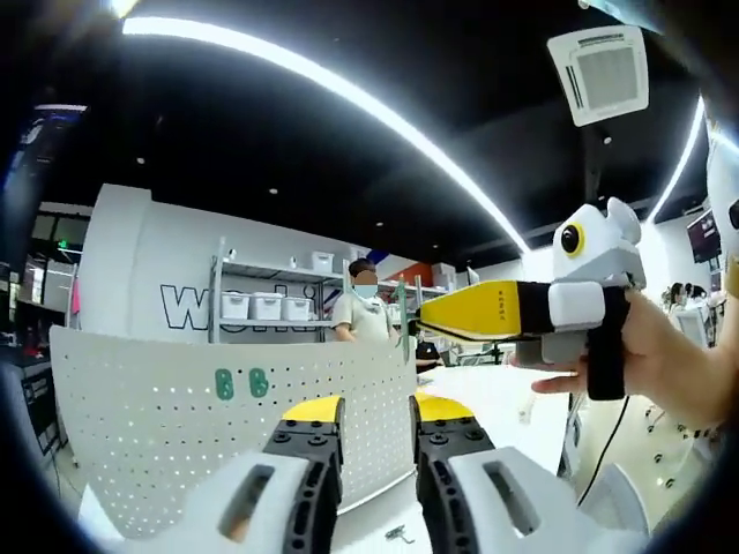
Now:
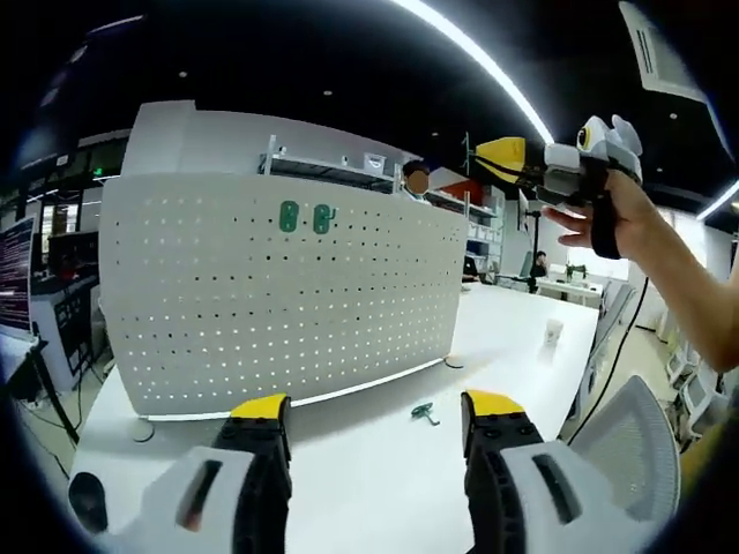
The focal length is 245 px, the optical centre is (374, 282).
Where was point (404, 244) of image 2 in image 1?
[348, 387]
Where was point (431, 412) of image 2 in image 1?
[404, 532]
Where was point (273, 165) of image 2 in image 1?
[223, 269]
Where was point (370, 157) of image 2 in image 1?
[318, 256]
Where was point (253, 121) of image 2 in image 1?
[204, 219]
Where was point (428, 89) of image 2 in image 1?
[370, 179]
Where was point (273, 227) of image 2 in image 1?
[211, 396]
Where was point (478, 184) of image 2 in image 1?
[428, 264]
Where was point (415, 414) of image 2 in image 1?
[389, 537]
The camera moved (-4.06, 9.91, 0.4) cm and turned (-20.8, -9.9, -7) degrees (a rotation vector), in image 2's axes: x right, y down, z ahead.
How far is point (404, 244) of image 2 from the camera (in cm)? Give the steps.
Same point in image 1: (348, 387)
Lens distortion: too large to triangulate
Depth by eye ≈ 44.9 cm
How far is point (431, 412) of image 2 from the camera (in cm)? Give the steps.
Same point in image 1: (404, 532)
Lens distortion: too large to triangulate
Depth by eye ≈ 38.5 cm
